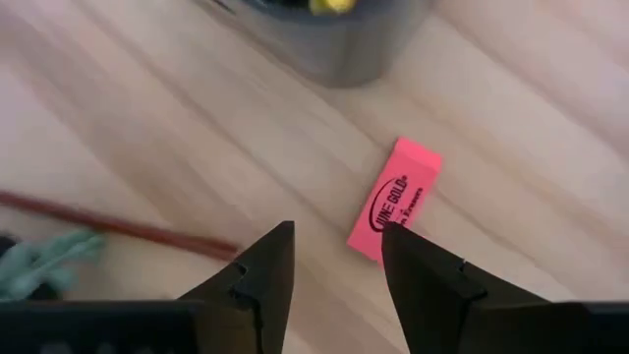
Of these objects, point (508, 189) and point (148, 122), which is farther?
point (148, 122)

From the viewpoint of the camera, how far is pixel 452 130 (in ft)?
0.45

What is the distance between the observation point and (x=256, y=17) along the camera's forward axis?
148mm

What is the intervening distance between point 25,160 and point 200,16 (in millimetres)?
120

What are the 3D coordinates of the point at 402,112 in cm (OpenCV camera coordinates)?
(4.0, -2.9, 13.9)

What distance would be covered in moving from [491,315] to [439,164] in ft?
0.29

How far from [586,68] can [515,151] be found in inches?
1.70

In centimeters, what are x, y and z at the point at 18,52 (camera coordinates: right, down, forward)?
(-15.4, -6.7, 16.7)

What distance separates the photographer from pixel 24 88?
167 mm

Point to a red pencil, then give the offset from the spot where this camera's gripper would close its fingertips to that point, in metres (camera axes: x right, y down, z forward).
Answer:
(117, 226), offset (-0.107, 0.005, 0.048)

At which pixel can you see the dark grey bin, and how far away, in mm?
(333, 35), 142 mm

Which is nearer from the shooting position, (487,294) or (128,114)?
(487,294)

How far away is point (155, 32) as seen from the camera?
156 millimetres

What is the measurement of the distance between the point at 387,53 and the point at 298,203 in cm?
7.7

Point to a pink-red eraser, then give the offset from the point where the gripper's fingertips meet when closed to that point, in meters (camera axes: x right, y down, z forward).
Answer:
(393, 201), offset (0.024, -0.009, 0.027)

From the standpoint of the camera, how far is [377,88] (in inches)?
5.55

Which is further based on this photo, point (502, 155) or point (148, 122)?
point (148, 122)

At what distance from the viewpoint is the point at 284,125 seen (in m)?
0.15

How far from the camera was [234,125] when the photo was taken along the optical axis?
0.15 metres

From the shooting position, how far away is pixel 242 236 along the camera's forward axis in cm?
15.0
